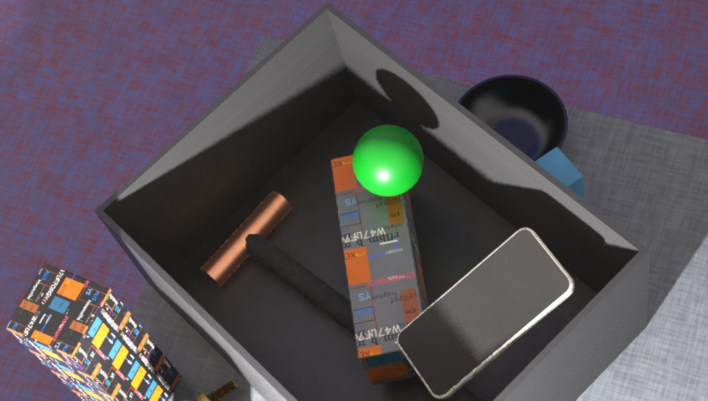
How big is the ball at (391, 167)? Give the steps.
Real size ~ 6.5 cm
Edge pixels: (372, 128), (404, 192)
Size in the image = sqrt((404 - 372)**2 + (192 - 128)**2) = 72 px
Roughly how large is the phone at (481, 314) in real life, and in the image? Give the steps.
Real size ~ 15.7 cm
Edge pixels: (416, 370), (553, 254)
Size in the image = sqrt((553 - 416)**2 + (370 - 254)**2) = 180 px
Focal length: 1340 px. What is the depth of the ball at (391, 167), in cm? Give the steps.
Distance = focal length * real size / size in the image = 1340 * 6.5 / 72 = 121.0 cm
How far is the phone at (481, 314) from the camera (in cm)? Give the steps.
Distance = focal length * real size / size in the image = 1340 * 15.7 / 180 = 116.9 cm
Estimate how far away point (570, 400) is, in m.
1.24
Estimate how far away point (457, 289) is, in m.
1.18
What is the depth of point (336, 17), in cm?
128.8
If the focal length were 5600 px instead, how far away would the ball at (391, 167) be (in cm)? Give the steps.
Distance = focal length * real size / size in the image = 5600 * 6.5 / 72 = 505.6 cm
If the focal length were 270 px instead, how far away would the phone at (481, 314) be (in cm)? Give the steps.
Distance = focal length * real size / size in the image = 270 * 15.7 / 180 = 23.6 cm
